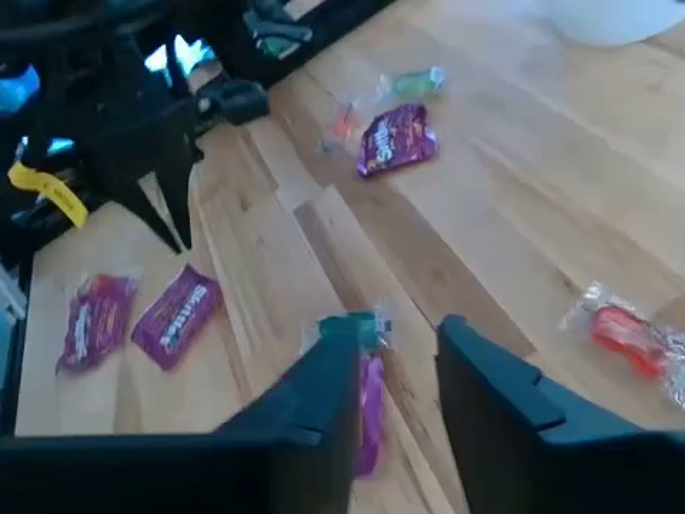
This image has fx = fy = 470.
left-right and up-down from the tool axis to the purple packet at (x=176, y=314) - left by 6.6 inches / down by 5.2 inches
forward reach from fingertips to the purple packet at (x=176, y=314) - 10.4 inches
